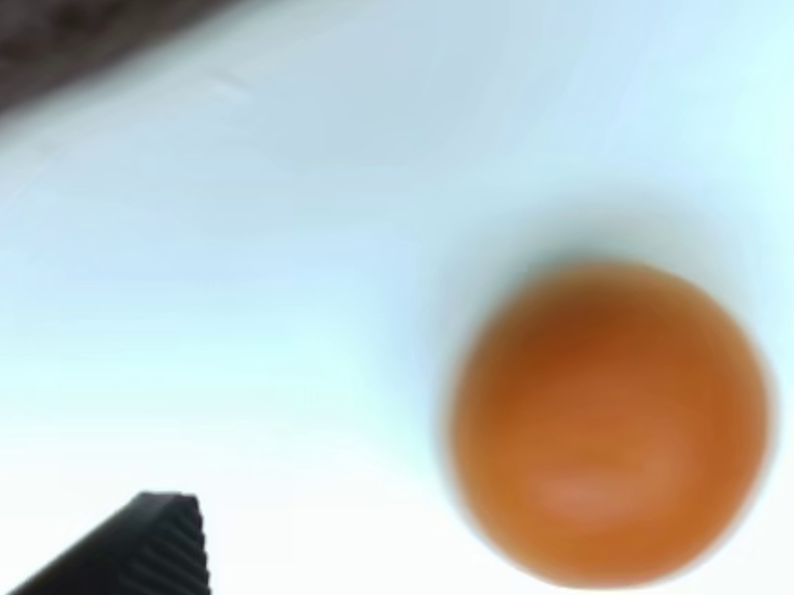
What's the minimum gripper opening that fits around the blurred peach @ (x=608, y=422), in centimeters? Something like 6.5 centimeters.
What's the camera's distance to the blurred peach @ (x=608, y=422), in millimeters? I'd say 220 millimeters.
